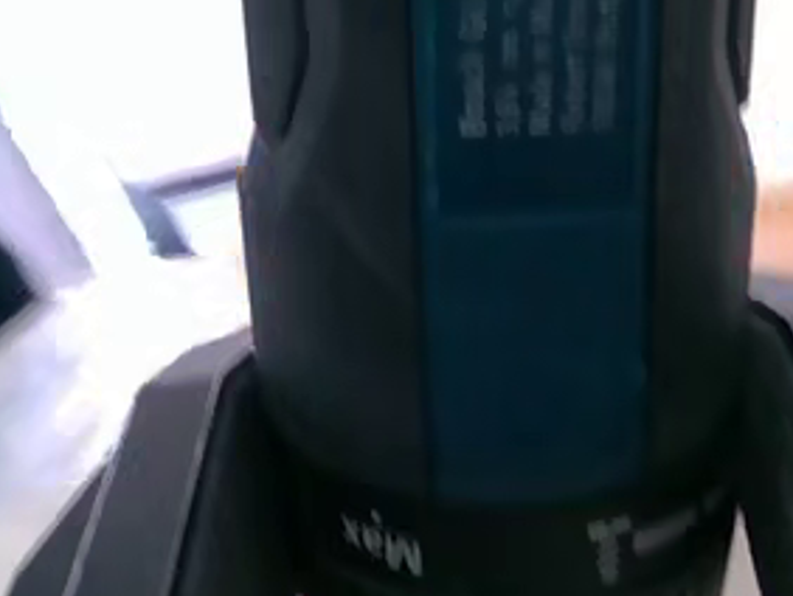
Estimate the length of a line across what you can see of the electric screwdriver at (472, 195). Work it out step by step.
Real size ≈ 3.5 cm
Edges: (243, 195), (752, 195)
Size in the image = 752 − 243 = 509 px
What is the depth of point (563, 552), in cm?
7.6
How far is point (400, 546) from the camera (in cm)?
7.7
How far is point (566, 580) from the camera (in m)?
0.08
